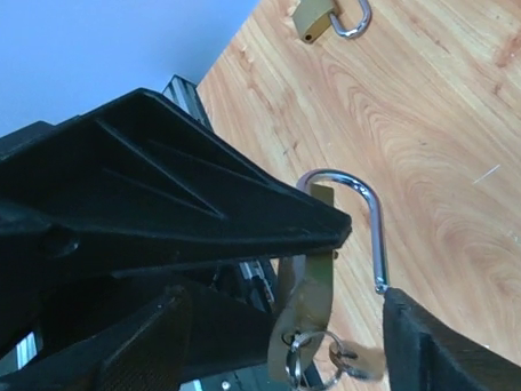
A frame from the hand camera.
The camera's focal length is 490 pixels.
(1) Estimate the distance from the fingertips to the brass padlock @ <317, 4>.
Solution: 0.441 meters.
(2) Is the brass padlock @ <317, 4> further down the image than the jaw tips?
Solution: No.
